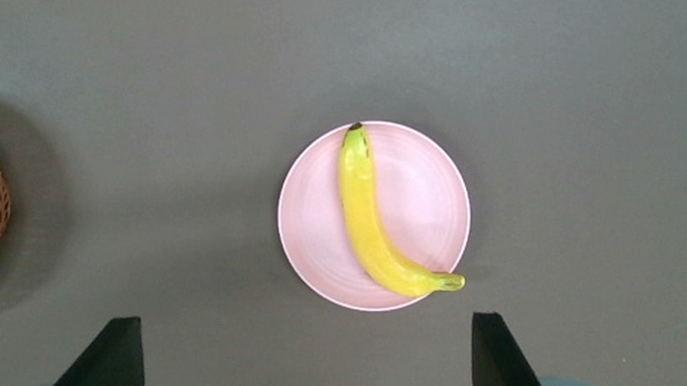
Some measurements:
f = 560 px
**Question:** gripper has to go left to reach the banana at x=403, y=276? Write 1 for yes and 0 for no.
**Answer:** 0

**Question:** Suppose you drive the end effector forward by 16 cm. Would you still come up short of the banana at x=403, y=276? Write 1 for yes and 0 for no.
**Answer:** 1

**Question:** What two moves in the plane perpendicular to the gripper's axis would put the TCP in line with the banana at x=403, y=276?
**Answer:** right: 7.4 cm, down: 14.3 cm

